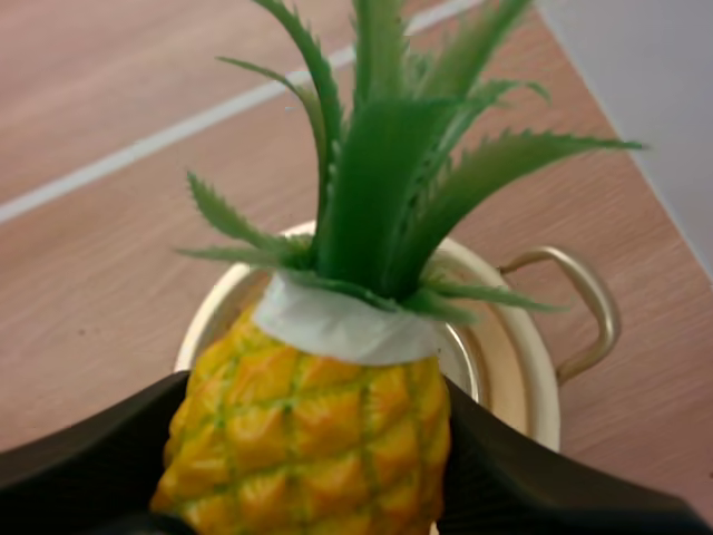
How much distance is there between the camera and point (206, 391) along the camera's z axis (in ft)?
0.28

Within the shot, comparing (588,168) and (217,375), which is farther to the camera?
(588,168)

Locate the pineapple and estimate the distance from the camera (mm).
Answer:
(312, 428), 73 mm

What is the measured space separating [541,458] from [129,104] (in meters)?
0.35

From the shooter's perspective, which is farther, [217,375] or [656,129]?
[656,129]

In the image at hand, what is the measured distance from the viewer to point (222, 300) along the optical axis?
7.89 inches

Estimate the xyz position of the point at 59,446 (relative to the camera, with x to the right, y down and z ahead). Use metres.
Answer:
(-0.051, 0.030, 0.072)

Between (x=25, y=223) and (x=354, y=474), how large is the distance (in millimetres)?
332

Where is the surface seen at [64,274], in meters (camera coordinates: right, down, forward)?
(-0.199, 0.002, 0.288)

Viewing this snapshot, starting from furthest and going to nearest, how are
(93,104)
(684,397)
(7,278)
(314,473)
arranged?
(93,104) > (7,278) > (684,397) > (314,473)

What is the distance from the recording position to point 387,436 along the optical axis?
76 millimetres

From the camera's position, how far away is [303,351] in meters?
0.08

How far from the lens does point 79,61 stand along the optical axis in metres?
0.33

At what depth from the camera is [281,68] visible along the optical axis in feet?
1.00

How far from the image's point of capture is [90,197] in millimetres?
299

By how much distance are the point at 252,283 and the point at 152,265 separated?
0.387ft

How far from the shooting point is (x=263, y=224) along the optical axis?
28.2cm

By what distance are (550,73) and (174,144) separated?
0.26 metres
